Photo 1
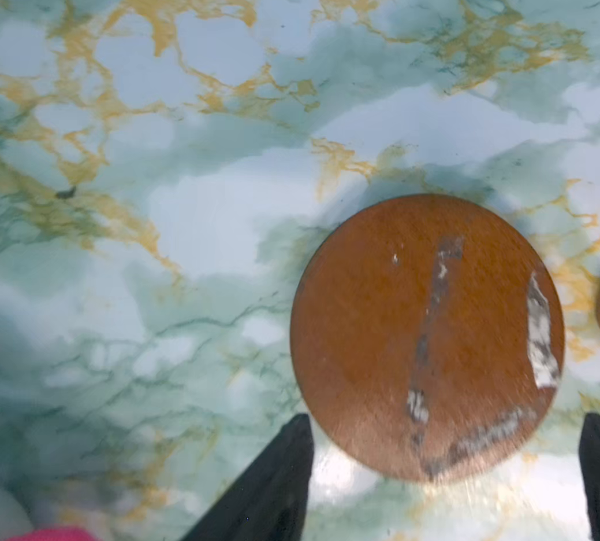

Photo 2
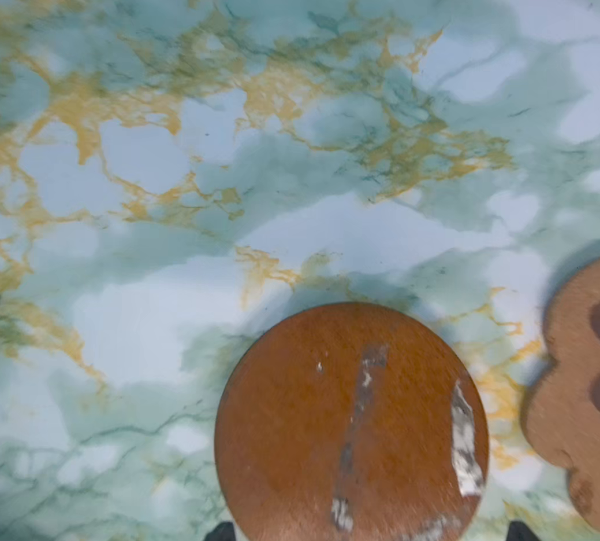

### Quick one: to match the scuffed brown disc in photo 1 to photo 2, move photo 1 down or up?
down

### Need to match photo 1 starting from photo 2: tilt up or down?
down

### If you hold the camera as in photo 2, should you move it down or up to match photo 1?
down

